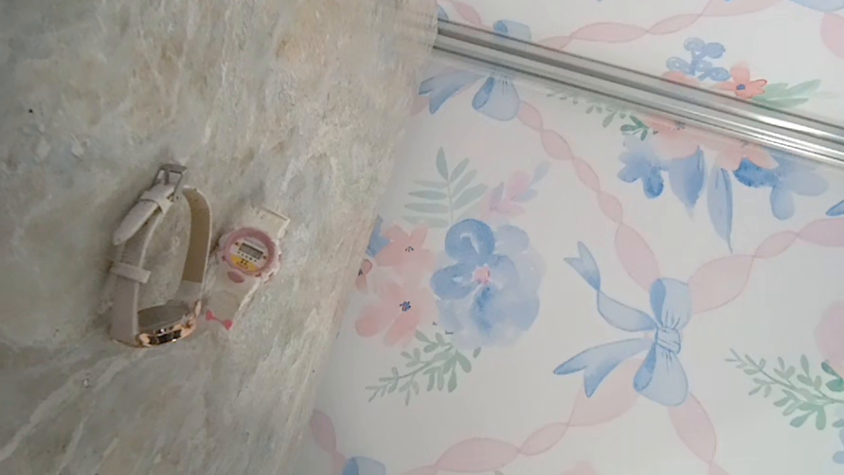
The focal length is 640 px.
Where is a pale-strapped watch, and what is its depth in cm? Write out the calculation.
Position in the image: (161, 324)
Edge pixels: (151, 346), (170, 165)
Size in the image = sqrt((170 - 151)^2 + (346 - 165)^2) = 182 px
Real size: about 7.0 cm
Distance from the camera = focal length * real size / size in the image = 640 * 7.0 / 182 = 24.6 cm
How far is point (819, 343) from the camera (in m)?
0.734
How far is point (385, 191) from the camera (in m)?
0.723
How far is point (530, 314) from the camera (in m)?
0.745
